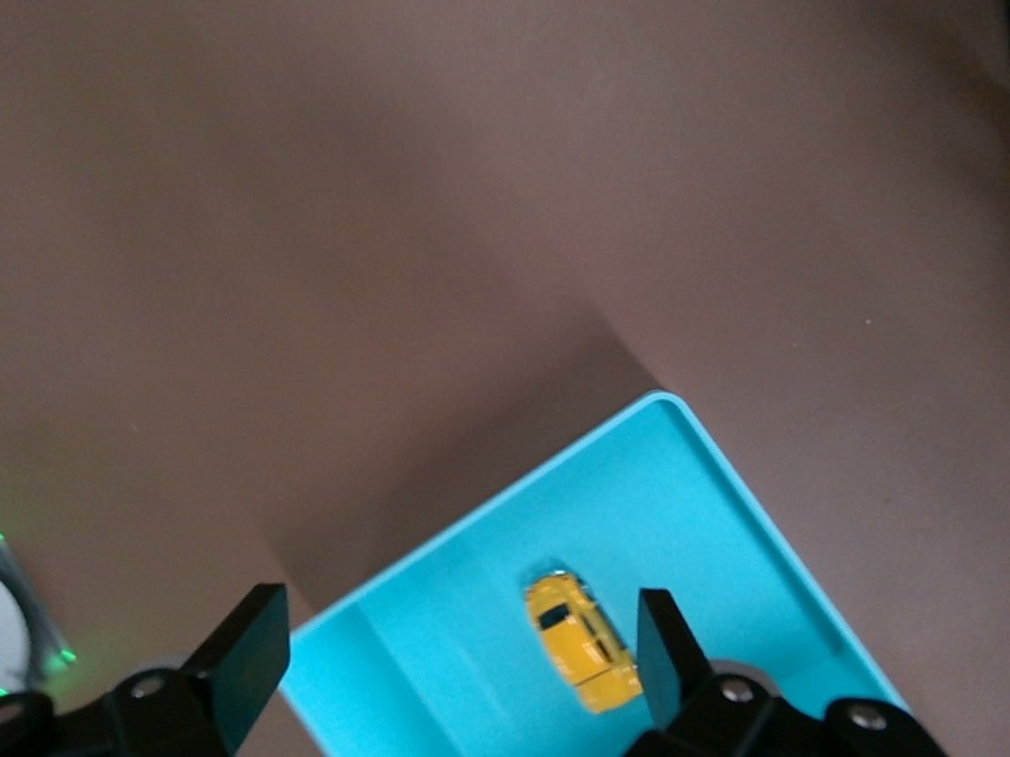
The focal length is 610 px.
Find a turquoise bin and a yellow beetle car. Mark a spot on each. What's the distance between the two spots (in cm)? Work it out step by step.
Turquoise bin: pixel (426, 663), depth: about 48.5 cm
Yellow beetle car: pixel (587, 650), depth: about 42.2 cm
Offset in the image plane: about 12.6 cm
Depth offset = 48.5 - 42.2 = 6.3 cm
Straight-line distance = sqrt(offset in the image plane^2 + depth offset^2) = sqrt(12.6^2 + 6.3^2) = 14.1 cm
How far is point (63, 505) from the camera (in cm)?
54.7
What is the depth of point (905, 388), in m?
0.384
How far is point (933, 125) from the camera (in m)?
0.364
